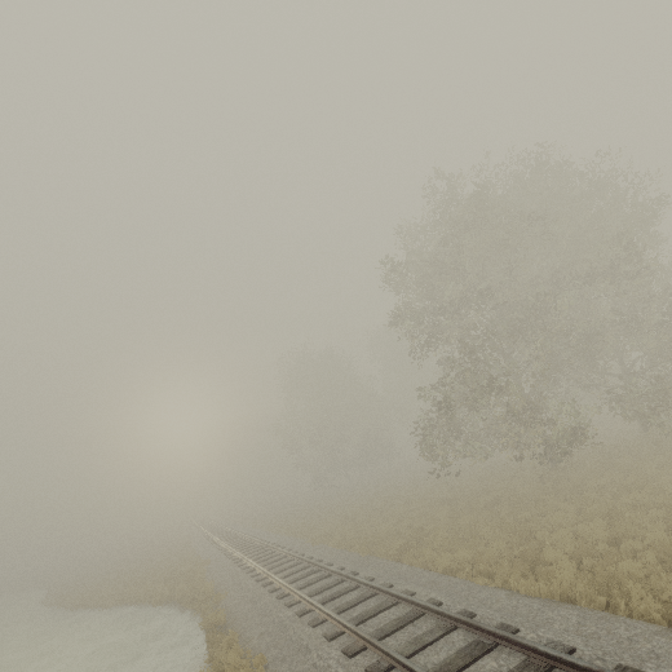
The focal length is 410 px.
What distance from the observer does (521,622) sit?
24.6 ft

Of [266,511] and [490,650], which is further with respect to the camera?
[266,511]

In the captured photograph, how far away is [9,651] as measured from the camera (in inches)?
912

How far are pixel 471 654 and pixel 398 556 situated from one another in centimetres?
922

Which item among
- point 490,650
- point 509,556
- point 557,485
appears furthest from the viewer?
point 557,485

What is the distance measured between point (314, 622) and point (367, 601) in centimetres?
150

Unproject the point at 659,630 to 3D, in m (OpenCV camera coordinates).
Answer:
(5.33, 4.85, 6.23)

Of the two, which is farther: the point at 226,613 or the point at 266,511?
the point at 266,511

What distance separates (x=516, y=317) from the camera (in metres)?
19.8

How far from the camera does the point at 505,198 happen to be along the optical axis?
73.2 ft

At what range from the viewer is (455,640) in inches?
300

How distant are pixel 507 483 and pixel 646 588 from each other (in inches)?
510

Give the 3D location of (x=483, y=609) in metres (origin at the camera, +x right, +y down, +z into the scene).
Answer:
(3.23, 5.95, 8.51)

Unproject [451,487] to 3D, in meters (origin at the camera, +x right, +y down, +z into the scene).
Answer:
(7.22, 9.46, 24.69)

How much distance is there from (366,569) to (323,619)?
156 inches

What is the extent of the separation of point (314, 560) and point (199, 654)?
5.48m

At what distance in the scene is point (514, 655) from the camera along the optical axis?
6539mm

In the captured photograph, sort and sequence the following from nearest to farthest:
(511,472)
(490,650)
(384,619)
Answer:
1. (490,650)
2. (384,619)
3. (511,472)

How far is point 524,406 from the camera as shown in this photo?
19.1 m

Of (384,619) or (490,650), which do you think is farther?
(384,619)
